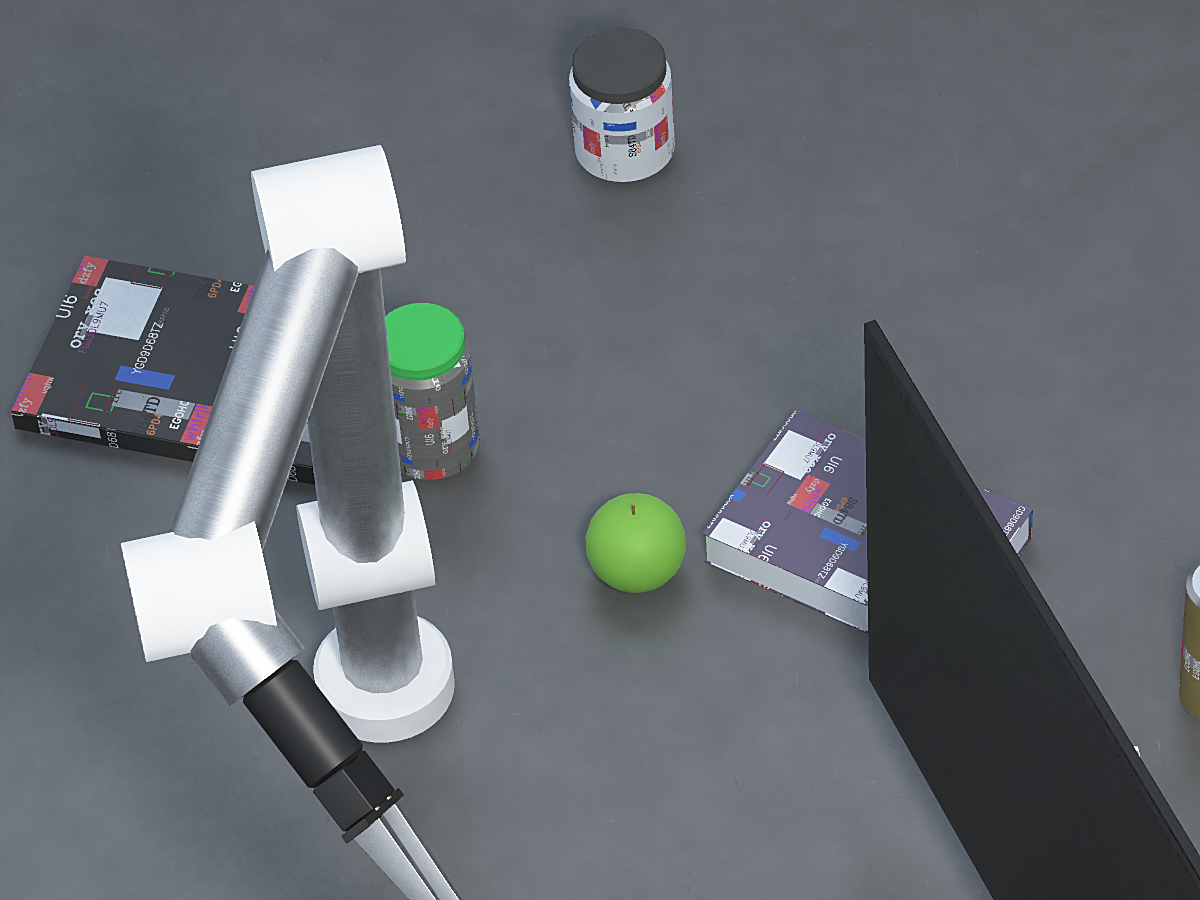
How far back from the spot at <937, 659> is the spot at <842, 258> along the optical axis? 59 cm
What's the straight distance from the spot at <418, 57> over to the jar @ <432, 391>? 47 cm
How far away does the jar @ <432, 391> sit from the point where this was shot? 353 cm
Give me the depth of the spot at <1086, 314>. 369 cm
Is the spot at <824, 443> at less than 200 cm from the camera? nope
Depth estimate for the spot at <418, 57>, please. 391 cm
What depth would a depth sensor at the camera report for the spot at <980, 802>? 316 cm
